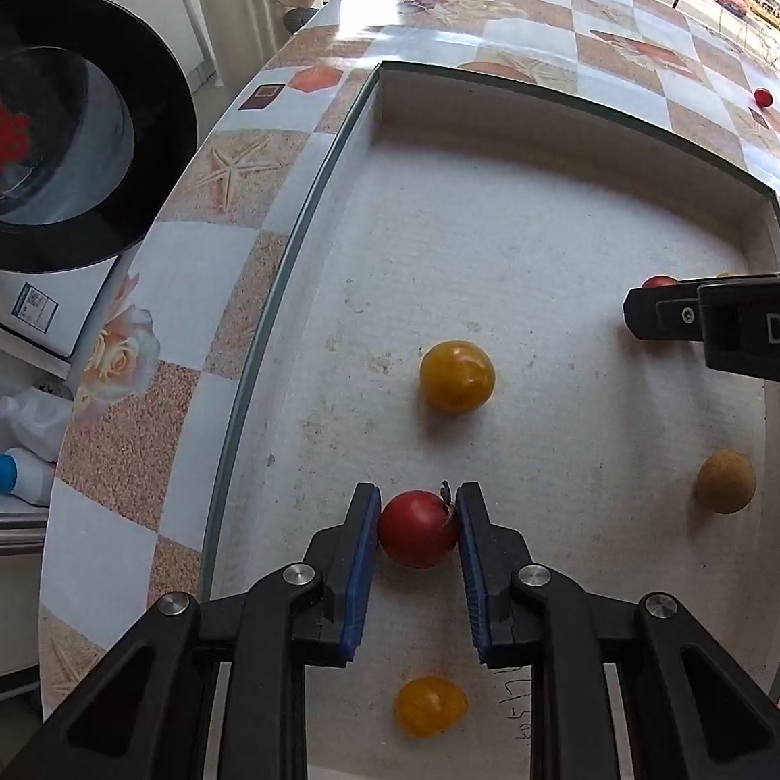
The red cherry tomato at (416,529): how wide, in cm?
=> 2.1
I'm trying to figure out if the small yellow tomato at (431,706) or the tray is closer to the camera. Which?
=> small yellow tomato
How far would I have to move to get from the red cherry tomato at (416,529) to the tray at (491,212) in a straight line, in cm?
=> 12.3
